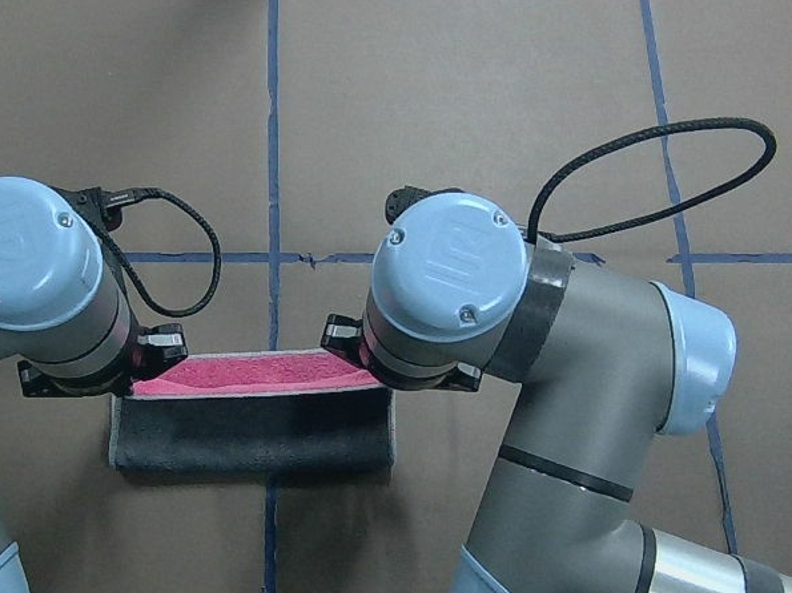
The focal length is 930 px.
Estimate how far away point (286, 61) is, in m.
0.98
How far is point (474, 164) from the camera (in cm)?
93.8
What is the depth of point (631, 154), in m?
0.94
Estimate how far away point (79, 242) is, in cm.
47.1
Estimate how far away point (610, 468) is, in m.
0.48
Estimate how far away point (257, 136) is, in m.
0.94
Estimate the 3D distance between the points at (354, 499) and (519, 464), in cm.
32.8
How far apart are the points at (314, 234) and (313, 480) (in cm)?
24.5
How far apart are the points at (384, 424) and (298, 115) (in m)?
0.35
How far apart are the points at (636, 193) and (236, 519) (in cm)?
51.3
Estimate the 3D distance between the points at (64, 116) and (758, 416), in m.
0.73
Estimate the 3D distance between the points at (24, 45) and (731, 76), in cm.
74.4
